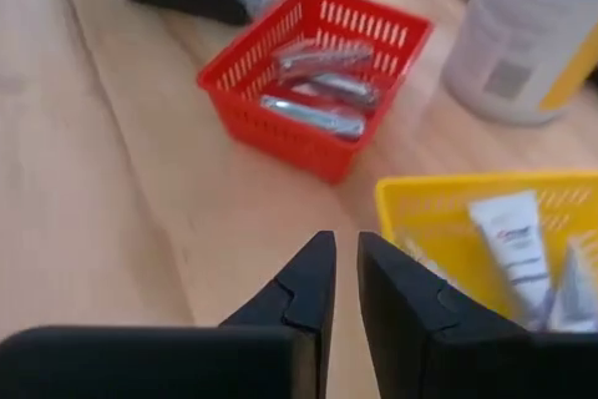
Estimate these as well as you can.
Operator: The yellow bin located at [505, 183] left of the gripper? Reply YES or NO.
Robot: NO
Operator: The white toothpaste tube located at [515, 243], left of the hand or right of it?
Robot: right
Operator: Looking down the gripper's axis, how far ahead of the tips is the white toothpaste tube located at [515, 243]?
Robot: 3.6 in
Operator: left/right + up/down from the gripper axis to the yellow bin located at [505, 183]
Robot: right 3.6 in; down 1.0 in
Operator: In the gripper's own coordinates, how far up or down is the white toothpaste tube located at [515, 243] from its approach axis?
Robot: down 2.1 in
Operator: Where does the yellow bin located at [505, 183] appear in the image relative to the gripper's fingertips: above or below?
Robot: above
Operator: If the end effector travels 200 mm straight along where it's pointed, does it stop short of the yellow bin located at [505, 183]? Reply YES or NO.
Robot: NO
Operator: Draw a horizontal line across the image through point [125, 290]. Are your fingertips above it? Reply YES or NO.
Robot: YES
